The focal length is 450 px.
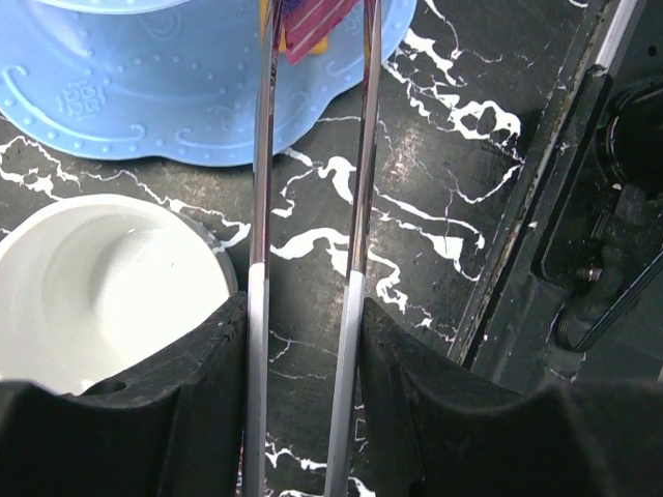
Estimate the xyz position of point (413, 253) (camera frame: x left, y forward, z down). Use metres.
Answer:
(-0.047, 0.261, 0.003)

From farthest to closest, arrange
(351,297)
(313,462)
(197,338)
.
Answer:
(313,462)
(351,297)
(197,338)

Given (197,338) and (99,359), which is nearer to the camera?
(197,338)

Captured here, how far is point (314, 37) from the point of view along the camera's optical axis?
192 millimetres

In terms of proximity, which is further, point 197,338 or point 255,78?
point 255,78

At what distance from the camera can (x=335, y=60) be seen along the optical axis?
238 mm

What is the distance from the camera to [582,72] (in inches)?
10.85

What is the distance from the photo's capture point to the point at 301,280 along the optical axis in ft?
0.823

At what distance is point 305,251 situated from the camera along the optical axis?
0.251 m

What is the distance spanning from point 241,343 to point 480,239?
0.623 feet

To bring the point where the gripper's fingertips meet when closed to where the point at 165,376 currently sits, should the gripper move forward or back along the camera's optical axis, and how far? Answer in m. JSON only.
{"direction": "back", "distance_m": 0.069}

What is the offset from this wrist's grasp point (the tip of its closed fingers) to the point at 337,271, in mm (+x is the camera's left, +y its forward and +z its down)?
(-12, 105, -6)

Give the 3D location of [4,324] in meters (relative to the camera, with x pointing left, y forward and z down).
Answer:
(0.115, 0.150, 0.027)

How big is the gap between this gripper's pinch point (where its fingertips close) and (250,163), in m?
0.103

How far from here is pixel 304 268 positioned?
0.251 metres

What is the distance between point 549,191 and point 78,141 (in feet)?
0.857

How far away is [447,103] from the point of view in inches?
10.31

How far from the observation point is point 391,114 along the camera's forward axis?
0.257 meters

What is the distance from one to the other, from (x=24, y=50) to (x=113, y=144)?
0.065 m

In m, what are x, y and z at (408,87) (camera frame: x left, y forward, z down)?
(-0.044, 0.258, -0.092)

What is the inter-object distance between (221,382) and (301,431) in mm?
180

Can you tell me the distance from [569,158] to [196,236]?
22.9 centimetres

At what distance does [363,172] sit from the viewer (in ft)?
0.458

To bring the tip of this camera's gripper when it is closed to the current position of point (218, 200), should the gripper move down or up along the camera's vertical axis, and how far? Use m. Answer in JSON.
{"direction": "up", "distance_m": 0.045}

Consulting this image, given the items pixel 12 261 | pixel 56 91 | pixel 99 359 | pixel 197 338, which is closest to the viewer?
pixel 197 338

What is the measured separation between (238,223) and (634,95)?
23.6 centimetres

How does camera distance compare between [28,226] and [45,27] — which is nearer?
[28,226]
